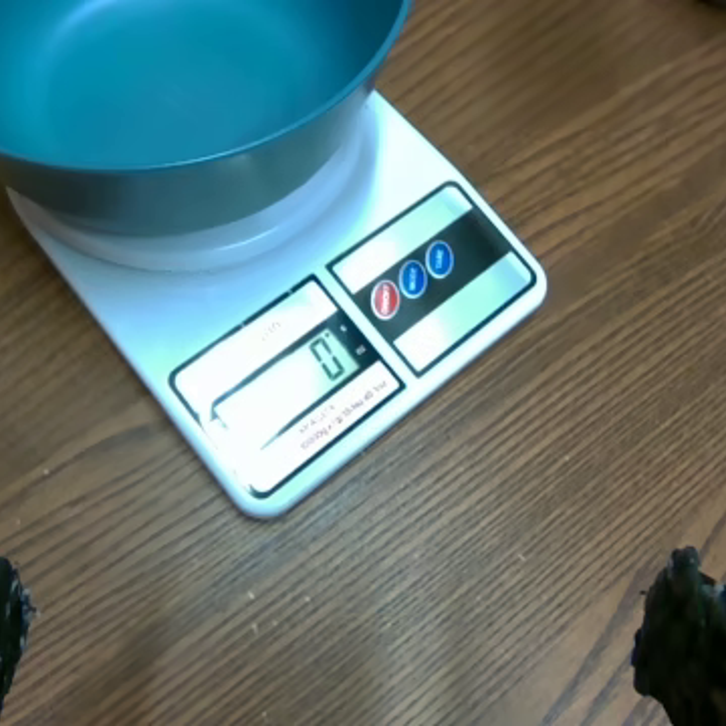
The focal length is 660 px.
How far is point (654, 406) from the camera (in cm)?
26.3
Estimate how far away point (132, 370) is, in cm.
25.3
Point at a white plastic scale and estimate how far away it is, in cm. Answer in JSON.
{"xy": [287, 345], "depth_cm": 24.0}
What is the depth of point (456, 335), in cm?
25.1
